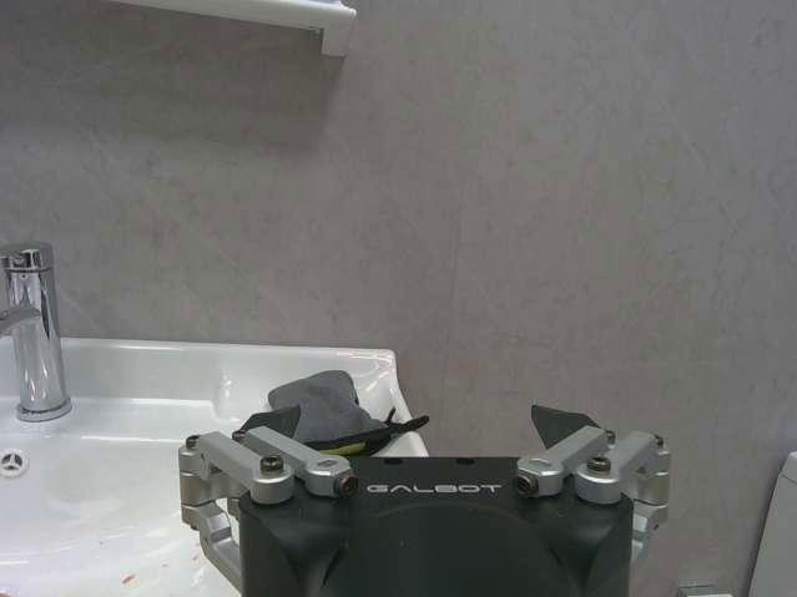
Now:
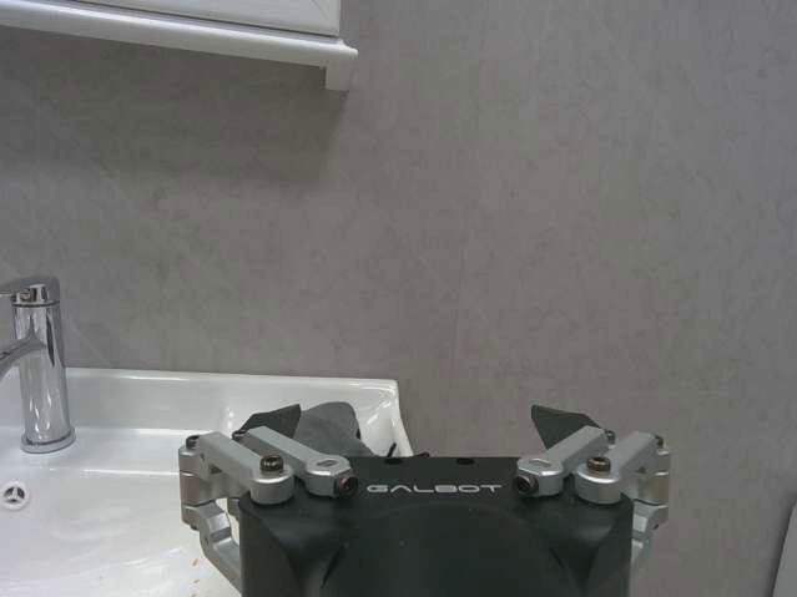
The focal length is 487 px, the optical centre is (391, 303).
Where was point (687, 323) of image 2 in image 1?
[680, 294]
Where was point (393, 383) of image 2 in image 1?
[391, 353]
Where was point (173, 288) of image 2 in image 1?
[169, 257]
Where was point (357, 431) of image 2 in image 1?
[355, 398]
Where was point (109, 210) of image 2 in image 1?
[101, 176]
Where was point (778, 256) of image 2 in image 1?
[770, 228]
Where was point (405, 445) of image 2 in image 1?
[404, 412]
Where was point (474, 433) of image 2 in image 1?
[470, 403]
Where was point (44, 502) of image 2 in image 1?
[41, 471]
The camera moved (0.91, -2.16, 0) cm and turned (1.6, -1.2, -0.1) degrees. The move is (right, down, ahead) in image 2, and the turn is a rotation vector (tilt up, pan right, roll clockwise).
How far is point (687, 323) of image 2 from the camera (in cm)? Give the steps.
In image 1: (680, 294)
Lens distortion: small
Corrected for the turn = (680, 294) rotated by (-1.6, 1.2, 0.1) degrees = (694, 308)
Disparity in y = 308 - 323 = -15 px
Pixels from centre = 308 - 303 = 5 px
Depth = (focal length * move down - pixels from centre * move ahead) / disparity = (487 * (-2.16) - 5 * 0) / (-15) = (-1051.92 - 0) / (-15) = -1051.92 / (-15) = 70.1 cm
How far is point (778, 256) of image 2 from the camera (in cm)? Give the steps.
In image 1: (770, 228)
Lens distortion: small
Corrected for the turn = (770, 228) rotated by (-1.6, 1.2, 0.1) degrees = (785, 241)
Disparity in y = 241 - 256 = -15 px
Pixels from centre = 241 - 303 = -62 px
Depth = (focal length * move down - pixels from centre * move ahead) / disparity = (487 * (-2.16) - (-62) * 0) / (-15) = (-1051.92 - 0) / (-15) = -1051.92 / (-15) = 70.1 cm
